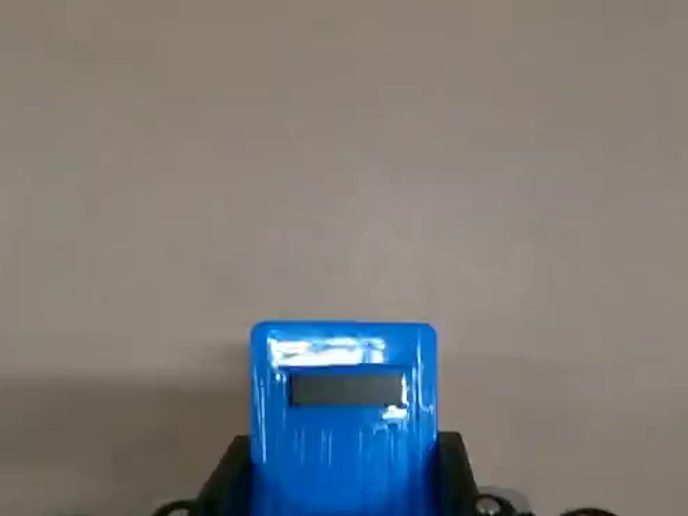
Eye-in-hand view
Point (x=389, y=356) from the eraser at (x=344, y=472), distance? Reply in plain English.
Answer:
Roughly 32 millimeters.
How far back from the lens is the eraser at (x=344, y=472)? Reply in plain English.
Answer:
Roughly 138 millimeters from the viewpoint.
distance from camera to point (x=610, y=196)? Reply in plain English.
Answer:
Somewhere near 251 millimeters.
